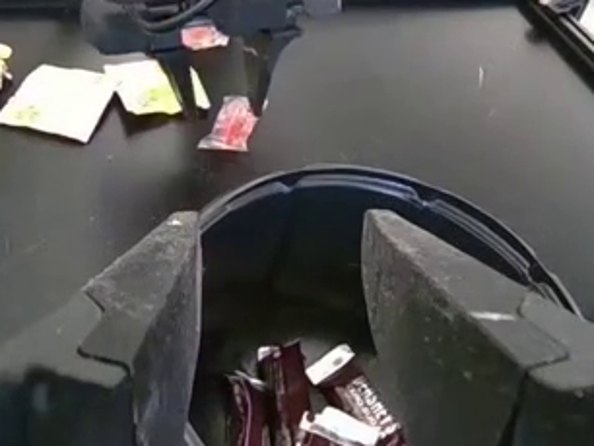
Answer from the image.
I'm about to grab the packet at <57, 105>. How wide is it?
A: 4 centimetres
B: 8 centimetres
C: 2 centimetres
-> B: 8 centimetres
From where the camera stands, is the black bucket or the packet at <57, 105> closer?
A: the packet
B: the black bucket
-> B: the black bucket
